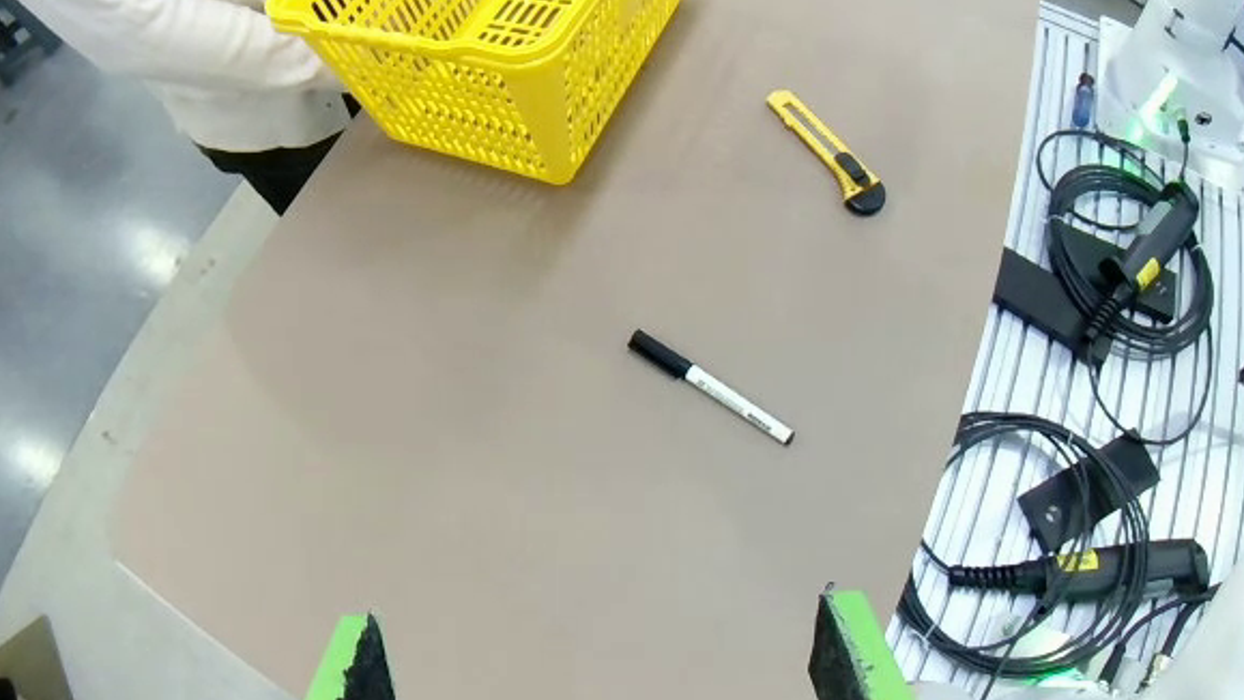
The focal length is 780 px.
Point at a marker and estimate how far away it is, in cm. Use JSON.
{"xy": [645, 344], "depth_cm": 55.8}
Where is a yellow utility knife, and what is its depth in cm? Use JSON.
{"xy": [864, 194], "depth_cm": 57.9}
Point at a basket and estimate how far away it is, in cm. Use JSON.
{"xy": [493, 5], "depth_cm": 73.2}
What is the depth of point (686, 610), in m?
0.491
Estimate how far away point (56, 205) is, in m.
2.079
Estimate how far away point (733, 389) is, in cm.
54.4
